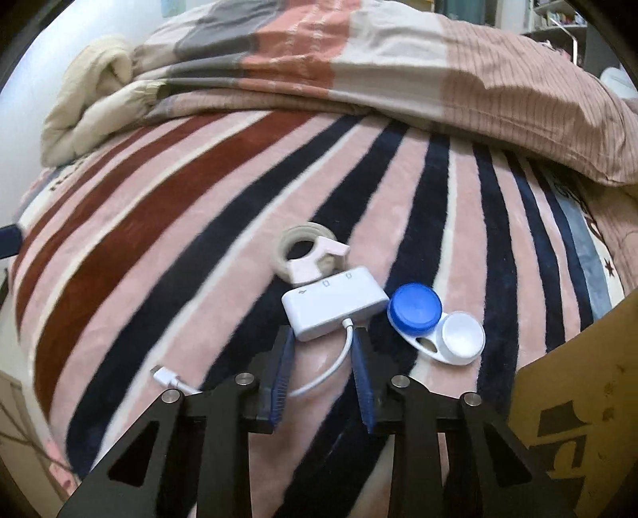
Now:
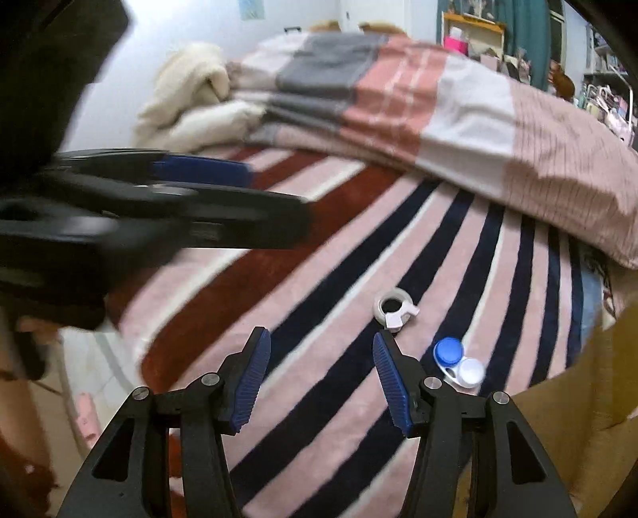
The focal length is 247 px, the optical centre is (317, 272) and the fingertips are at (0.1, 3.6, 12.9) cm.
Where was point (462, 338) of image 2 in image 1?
[434, 284]
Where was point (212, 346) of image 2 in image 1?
[73, 350]
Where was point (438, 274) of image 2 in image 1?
[374, 201]
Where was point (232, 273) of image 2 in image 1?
[97, 254]
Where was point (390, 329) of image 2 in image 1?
[303, 285]
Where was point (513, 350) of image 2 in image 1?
[514, 290]
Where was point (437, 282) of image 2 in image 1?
[375, 211]
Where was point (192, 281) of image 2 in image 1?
[62, 276]
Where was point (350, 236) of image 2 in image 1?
[242, 177]
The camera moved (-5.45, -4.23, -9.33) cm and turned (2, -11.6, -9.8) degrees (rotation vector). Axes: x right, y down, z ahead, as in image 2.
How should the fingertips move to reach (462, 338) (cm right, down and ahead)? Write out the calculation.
In image 1: (434, 284)
Lens distortion: too large to triangulate
Depth ≈ 22.2 cm
Right of the camera ≈ 15.5 cm
Down from the camera ≈ 7.1 cm
Offset = (right, down, depth) - fingertips = (15.5, 7.1, 22.2) - (0.1, 3.6, 12.9) = (15.4, 3.5, 9.3) cm
Would closing now pinch that exact spot? no
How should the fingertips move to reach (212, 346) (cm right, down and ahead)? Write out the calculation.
In image 1: (73, 350)
Lens distortion: too large to triangulate
Depth ≈ 23.1 cm
Right of the camera ≈ -10.9 cm
Down from the camera ≈ 7.7 cm
Offset = (right, down, depth) - fingertips = (-10.9, 7.7, 23.1) - (0.1, 3.6, 12.9) = (-11.0, 4.1, 10.2) cm
Would closing now pinch that exact spot? no
